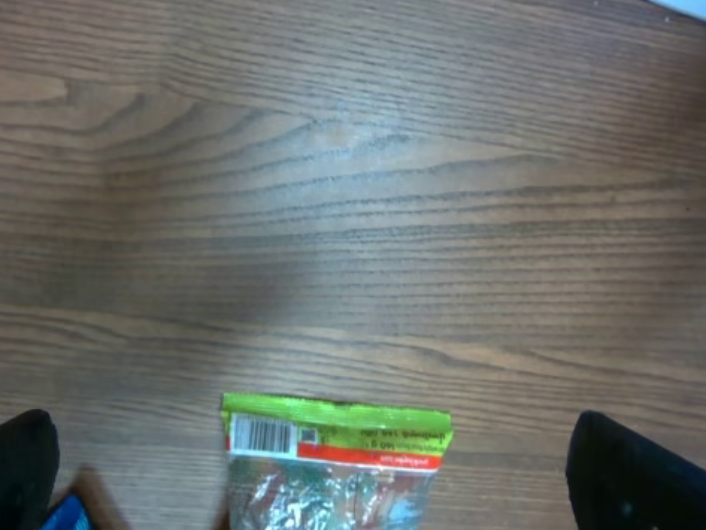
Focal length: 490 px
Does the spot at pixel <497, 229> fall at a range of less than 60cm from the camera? yes
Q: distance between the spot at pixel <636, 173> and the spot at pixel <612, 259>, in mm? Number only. 54
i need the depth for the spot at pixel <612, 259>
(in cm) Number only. 32.5
